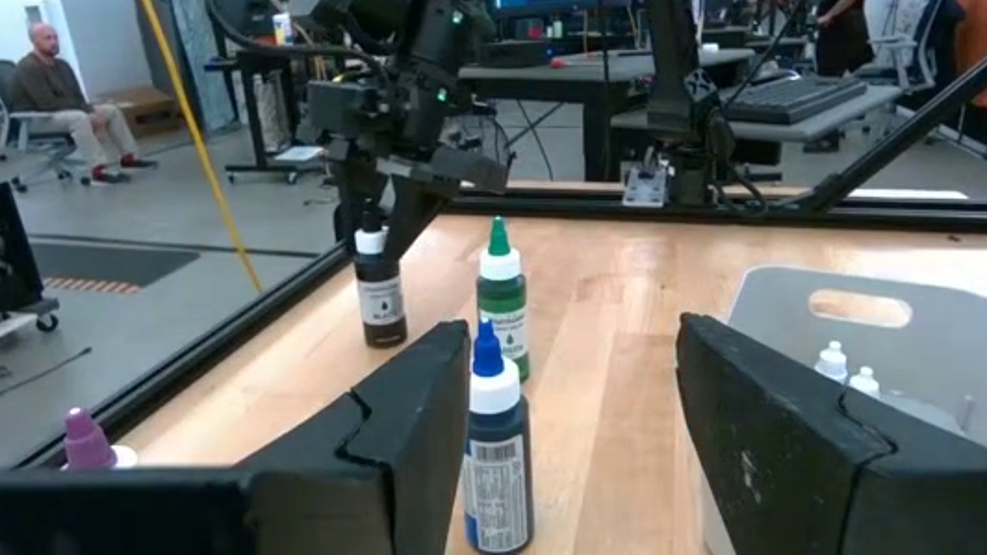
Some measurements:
Where should a text box go to avoid covering the pink cap at (86, 442), right or left? Answer: right
If the blue bottle at (498, 461) were nudged slightly to the right from the camera's view, would the blue bottle at (498, 461) and the pink cap at (86, 442) end up further apart or closer together? Answer: further apart
Were both items moved onto the same ray from the camera without changing their distances, which would be the occluder, the green bottle at (501, 277) or the pink cap at (86, 442)? Answer: the pink cap
Suppose someone stood far beyond both objects, looking straight back toward the camera. Which would be nearer to them, the green bottle at (501, 277) or the pink cap at (86, 442)? Answer: the green bottle
After rotating the image 180 degrees, would the blue bottle at (498, 461) be shown lower than the green bottle at (501, 277)? Answer: no
